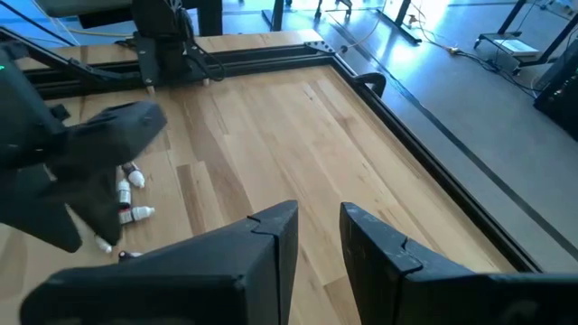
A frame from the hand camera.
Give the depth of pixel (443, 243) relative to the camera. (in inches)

16.7 in.

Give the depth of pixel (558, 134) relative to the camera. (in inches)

84.1 in.

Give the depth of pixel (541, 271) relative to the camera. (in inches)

15.6 in.

